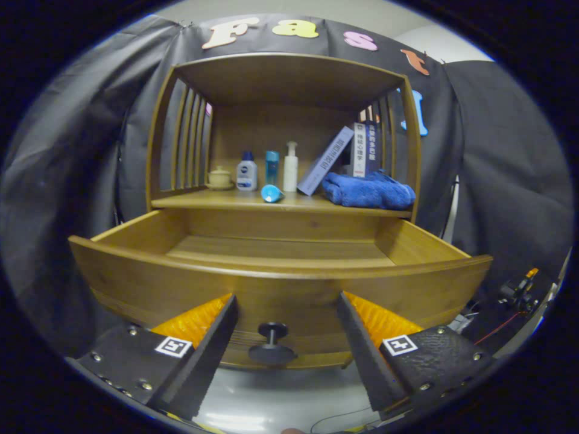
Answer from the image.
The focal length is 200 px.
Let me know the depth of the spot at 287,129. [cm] 63.0 centimeters.
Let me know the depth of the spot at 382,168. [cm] 47.1 centimeters.
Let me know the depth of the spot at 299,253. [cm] 41.9 centimeters.
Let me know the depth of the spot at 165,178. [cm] 62.2 centimeters.
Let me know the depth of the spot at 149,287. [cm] 13.7 centimeters.
